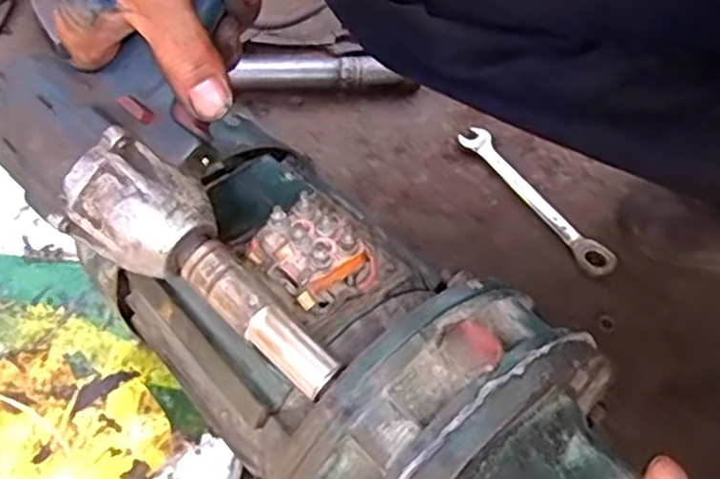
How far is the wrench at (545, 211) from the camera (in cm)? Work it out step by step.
Edge pixels: (465, 130), (610, 275)
Physical span parallel to the image plane ~ 16.8 cm
Span in the image = sqrt((610 - 465)**2 + (275 - 130)**2) = 205 px
Focal length ~ 730 px
Distance from the camera = focal length * physical span / span in the image = 730 * 16.8 / 205 = 59.8 cm
